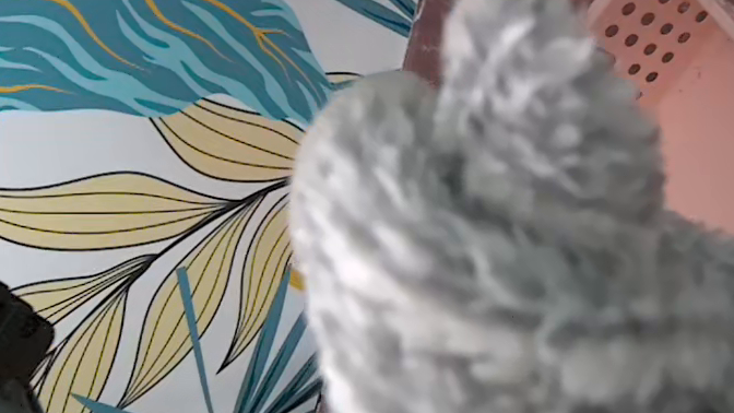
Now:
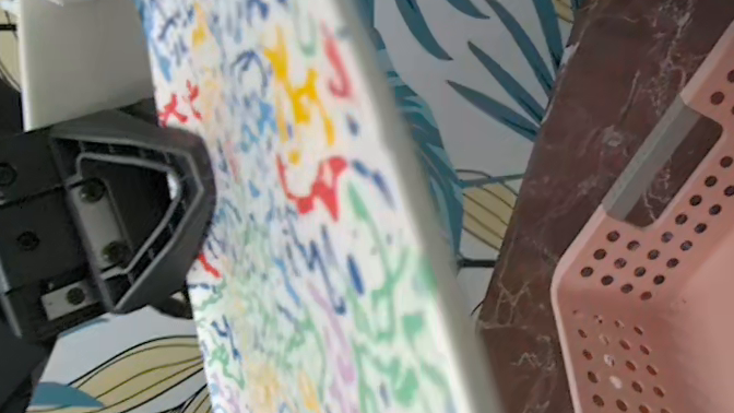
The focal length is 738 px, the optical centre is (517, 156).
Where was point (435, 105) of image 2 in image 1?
[296, 5]
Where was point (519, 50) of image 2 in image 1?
out of view
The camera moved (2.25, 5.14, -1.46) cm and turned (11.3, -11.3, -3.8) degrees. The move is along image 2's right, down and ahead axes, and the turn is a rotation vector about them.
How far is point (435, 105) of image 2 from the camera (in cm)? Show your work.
Match in image 1: (296, 5)
Lens distortion: small, but non-square pixels can throw off triangulation
Estimated depth ≈ 79.2 cm
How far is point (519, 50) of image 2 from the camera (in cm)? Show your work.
Match in image 1: out of view, so can't triangulate
Estimated depth ≈ 83.2 cm
